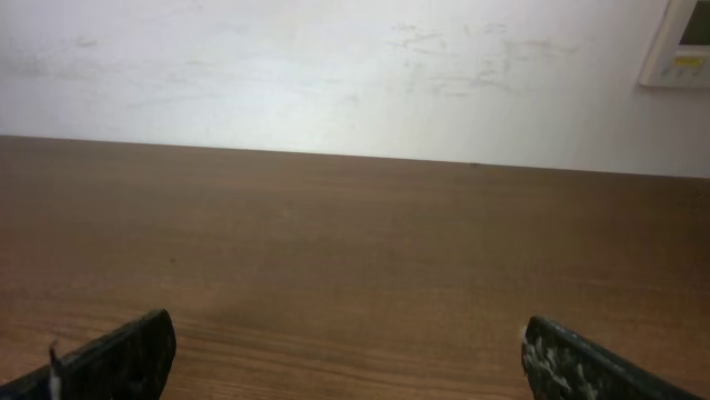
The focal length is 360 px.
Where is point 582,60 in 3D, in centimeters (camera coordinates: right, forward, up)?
(33.7, 52.0, 20.2)

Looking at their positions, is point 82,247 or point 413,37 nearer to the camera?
point 82,247

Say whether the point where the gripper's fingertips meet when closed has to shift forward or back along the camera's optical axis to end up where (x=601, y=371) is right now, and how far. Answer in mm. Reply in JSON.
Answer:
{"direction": "back", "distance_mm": 29}

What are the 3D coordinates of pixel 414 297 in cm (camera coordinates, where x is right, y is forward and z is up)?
(5.9, 34.2, -9.3)

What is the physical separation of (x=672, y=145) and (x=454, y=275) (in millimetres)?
471

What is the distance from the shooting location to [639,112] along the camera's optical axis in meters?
0.544

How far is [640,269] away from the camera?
1.251 ft

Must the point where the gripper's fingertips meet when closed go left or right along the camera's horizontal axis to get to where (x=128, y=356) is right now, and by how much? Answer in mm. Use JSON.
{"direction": "left", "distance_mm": 47}

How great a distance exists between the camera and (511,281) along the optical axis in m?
0.361

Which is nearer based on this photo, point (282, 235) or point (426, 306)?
point (426, 306)

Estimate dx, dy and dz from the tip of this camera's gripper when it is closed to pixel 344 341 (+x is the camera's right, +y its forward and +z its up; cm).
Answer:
(-0.6, 20.2, -8.2)

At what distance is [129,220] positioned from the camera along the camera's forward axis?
17.63 inches

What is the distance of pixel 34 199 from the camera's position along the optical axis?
1.601ft

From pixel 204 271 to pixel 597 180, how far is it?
58.2 cm

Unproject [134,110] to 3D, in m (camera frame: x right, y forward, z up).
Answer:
(-0.393, 0.646, 0.160)

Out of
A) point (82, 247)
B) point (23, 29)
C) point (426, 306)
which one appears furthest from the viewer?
point (23, 29)

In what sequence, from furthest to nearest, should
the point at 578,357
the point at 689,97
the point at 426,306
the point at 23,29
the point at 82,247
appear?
the point at 23,29
the point at 689,97
the point at 82,247
the point at 426,306
the point at 578,357

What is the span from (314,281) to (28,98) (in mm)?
693

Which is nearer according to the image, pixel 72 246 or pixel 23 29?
pixel 72 246

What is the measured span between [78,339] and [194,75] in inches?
17.67

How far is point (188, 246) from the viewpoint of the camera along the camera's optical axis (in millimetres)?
404

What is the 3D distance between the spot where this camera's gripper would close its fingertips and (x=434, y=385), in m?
0.207

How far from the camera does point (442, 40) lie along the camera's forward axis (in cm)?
53.1

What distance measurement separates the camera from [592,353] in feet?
0.228

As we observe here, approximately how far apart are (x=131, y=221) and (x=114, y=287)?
123mm

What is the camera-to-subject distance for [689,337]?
30.5 centimetres

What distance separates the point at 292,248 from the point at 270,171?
207 mm
